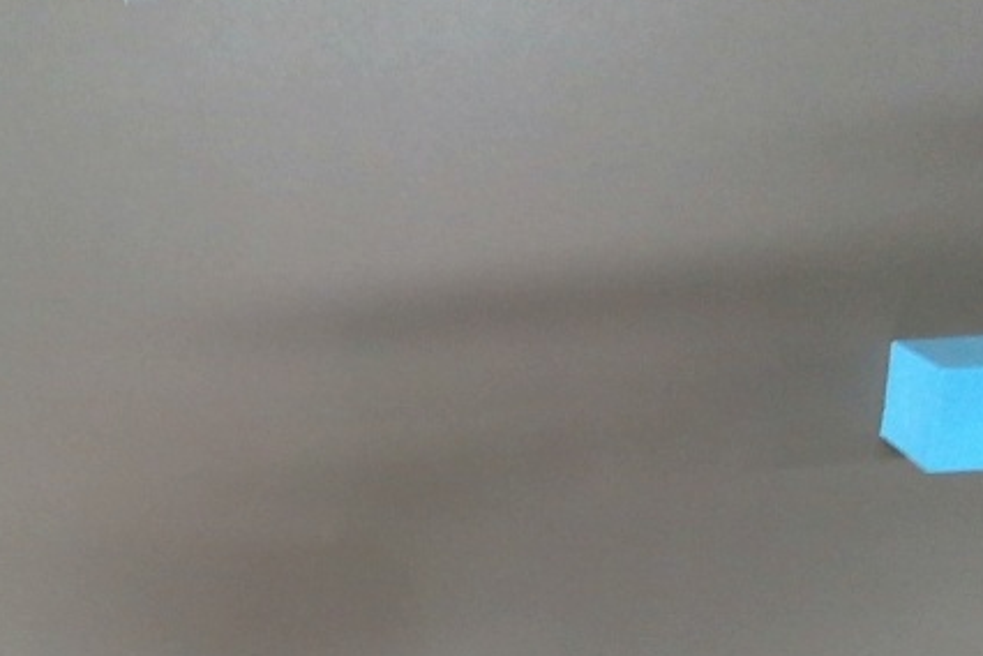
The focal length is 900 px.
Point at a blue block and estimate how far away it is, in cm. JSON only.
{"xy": [968, 400], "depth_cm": 47.2}
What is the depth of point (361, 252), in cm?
52.2
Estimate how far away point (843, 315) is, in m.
0.515
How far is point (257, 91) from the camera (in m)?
0.491
